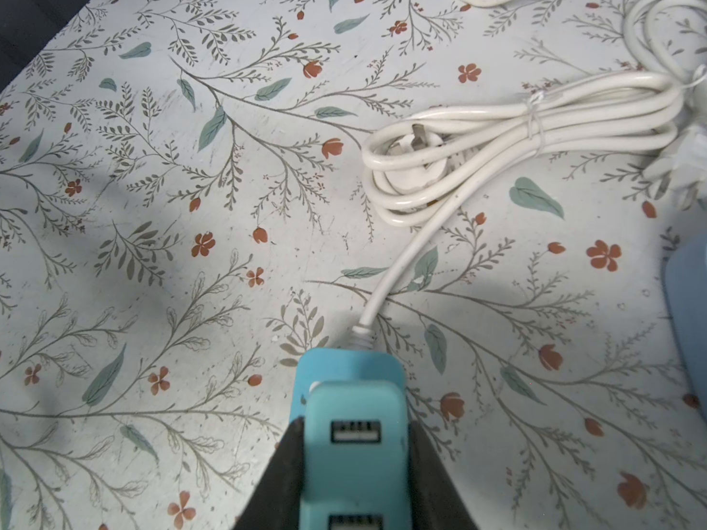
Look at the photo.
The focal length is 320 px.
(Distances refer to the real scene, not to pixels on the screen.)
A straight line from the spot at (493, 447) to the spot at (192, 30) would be 38 centimetres long.
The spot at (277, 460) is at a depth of 7 centimetres.
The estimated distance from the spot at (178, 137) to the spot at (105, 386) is 17 centimetres.
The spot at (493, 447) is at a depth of 15 centimetres.
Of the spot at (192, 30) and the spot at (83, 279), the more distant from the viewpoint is the spot at (192, 30).
